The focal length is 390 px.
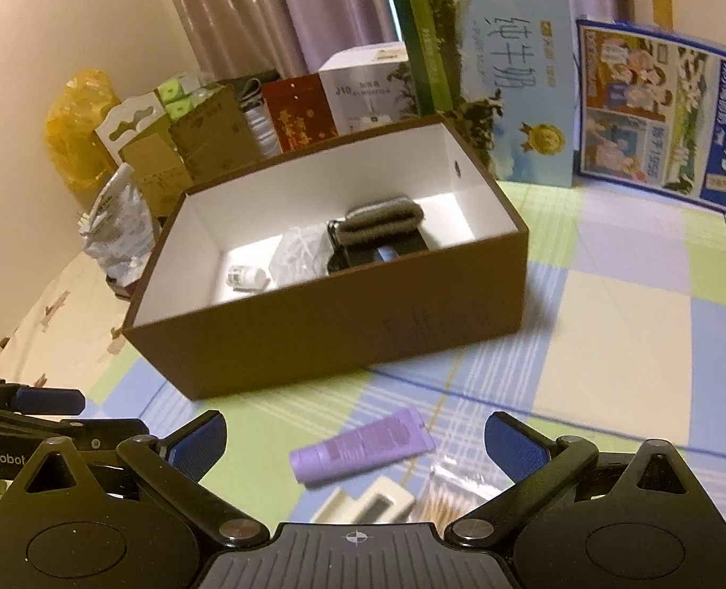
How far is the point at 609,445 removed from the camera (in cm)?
25.1

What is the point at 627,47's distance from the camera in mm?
321

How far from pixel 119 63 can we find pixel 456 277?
1867mm

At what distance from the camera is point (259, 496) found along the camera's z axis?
0.957 feet

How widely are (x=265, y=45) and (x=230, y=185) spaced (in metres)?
1.399

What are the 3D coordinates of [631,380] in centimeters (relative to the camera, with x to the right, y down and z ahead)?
(23.3, 7.0, 28.1)

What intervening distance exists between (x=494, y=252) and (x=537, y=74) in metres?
0.273

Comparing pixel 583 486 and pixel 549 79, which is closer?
pixel 583 486

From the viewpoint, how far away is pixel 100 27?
116.1 cm

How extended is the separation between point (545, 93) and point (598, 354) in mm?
305

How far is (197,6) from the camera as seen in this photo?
1.378 m

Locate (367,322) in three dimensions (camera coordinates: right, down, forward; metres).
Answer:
(0.003, 0.022, 0.315)

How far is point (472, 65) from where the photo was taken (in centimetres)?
40.5

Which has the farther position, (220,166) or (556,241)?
(220,166)

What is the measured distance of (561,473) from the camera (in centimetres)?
7.0

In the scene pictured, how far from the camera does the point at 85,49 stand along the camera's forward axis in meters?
1.144

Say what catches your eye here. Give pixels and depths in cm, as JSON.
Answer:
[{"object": "purple tube", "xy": [363, 452], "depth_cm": 28.4}]

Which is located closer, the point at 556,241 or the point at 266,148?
the point at 556,241
